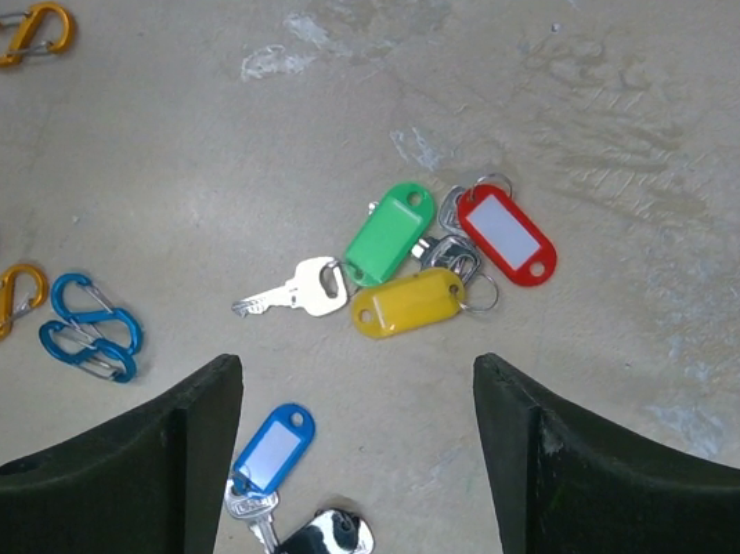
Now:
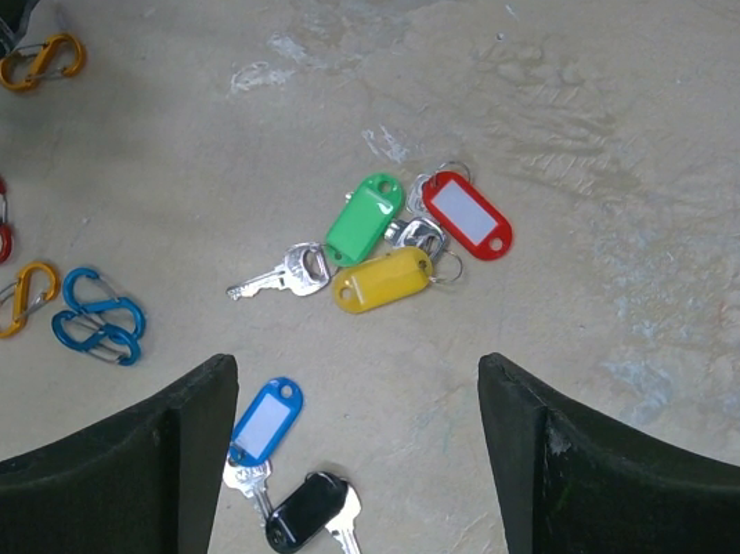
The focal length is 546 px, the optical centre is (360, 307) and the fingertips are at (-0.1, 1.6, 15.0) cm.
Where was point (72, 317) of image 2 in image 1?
[61, 327]
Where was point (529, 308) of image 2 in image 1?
[570, 342]
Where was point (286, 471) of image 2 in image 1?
[294, 504]
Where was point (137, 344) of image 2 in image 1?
[133, 360]
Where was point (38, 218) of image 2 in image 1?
[22, 215]
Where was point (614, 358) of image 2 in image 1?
[662, 401]
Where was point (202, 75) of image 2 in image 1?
[208, 57]
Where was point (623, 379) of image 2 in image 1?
[669, 425]
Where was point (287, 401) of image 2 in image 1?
[297, 429]
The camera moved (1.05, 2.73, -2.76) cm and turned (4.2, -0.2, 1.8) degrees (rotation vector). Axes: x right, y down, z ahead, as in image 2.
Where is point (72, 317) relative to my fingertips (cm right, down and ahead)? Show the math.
Same point in image 1: (61, 327)
Lens distortion: small
With the camera's turn undone = (61, 327) rotated by (-4.2, 0.2, -1.8) degrees = (63, 377)
Disparity in y = 377 - 317 = 60 px
Pixels from centre = 377 - 307 = 70 px
Depth = (focal length × move down - pixels from centre × move ahead) / disparity = (546 × 2.73 - 70 × (-2.76)) / 60 = (1490.58 - (-193.2)) / 60 = 1683.78 / 60 = 28.1 cm
Right of the camera = (x - centre x) × depth / focal length = (72 - 360) × 28.1 / 546 = -14.8 cm
Down from the camera = (y - centre y) × depth / focal length = (317 - 307) × 28.1 / 546 = 0.5 cm
From the fingertips = (right, down, depth) - fingertips = (-14.8, 0.5, 28.1) - (-0.1, 1.6, 15.0) = (-14.7, -1.1, 13.1) cm
If I closed now, would that point be between the fingertips? no
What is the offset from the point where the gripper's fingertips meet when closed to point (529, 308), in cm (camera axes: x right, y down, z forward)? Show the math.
Same point in image 1: (570, 342)
Lens distortion: small
With the camera's turn undone = (570, 342) rotated by (-4.2, 0.2, -1.8) degrees = (575, 376)
Disparity in y = 376 - 308 = 68 px
Pixels from centre = 376 - 307 = 69 px
Depth = (focal length × move down - pixels from centre × move ahead) / disparity = (546 × 2.73 - 69 × (-2.76)) / 68 = (1490.58 - (-190.44)) / 68 = 1681.02 / 68 = 24.7 cm
Right of the camera = (x - centre x) × depth / focal length = (529 - 360) × 24.7 / 546 = 7.6 cm
Down from the camera = (y - centre y) × depth / focal length = (308 - 307) × 24.7 / 546 = 0.0 cm
From the fingertips = (right, down, depth) - fingertips = (7.6, 0.0, 24.7) - (-0.1, 1.6, 15.0) = (7.7, -1.6, 9.7) cm
If I closed now, would that point be between the fingertips? no
